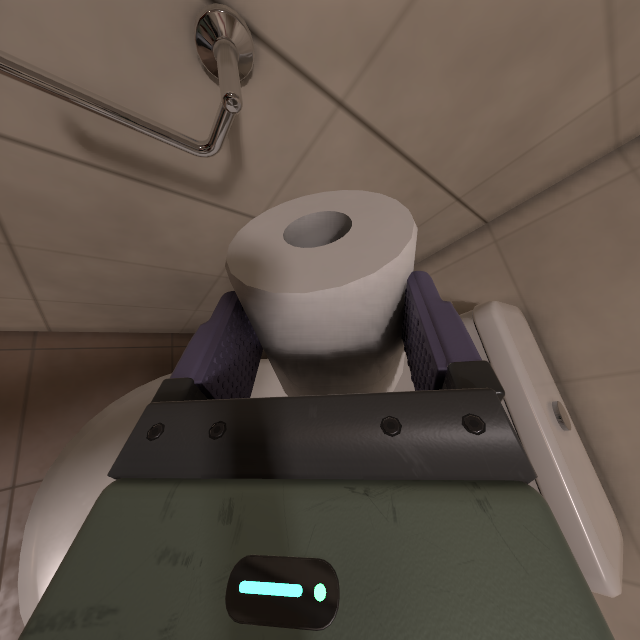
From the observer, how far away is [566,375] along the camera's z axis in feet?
1.49

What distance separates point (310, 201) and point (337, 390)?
0.364ft

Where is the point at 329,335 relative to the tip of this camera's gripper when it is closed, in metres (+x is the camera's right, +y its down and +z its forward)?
(0.001, 0.011, -0.030)

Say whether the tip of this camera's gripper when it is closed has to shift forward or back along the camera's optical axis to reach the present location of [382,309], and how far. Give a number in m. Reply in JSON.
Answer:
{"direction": "back", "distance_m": 0.029}

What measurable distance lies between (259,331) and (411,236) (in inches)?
3.08

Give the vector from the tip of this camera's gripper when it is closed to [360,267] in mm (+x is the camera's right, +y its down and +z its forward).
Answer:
(12, -15, -37)

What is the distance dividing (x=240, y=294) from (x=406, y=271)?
69 mm

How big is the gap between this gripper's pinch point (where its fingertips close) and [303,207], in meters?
0.06

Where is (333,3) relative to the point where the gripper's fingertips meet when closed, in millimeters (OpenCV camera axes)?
(8, -250, 74)

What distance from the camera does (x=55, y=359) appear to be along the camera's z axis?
64.6 centimetres

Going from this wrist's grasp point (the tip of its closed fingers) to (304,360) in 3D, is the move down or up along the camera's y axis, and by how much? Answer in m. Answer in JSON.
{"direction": "down", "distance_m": 0.023}

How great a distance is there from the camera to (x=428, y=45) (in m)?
0.24

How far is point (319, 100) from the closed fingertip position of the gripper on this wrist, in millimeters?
266

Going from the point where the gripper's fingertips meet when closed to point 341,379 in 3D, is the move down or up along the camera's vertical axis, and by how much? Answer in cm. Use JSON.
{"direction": "down", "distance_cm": 3.3}

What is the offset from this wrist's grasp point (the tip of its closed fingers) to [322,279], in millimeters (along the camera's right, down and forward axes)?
(-2, -10, -39)

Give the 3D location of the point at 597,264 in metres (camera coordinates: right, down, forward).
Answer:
(0.469, -0.094, 0.431)

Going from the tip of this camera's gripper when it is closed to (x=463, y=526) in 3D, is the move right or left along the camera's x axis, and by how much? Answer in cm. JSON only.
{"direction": "right", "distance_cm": 2.2}

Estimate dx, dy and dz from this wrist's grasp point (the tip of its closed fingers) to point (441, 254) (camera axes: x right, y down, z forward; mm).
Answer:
(300, -159, 505)

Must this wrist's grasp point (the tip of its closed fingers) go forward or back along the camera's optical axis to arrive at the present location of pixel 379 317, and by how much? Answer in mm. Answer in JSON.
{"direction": "back", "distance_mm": 28}

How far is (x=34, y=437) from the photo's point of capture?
581mm
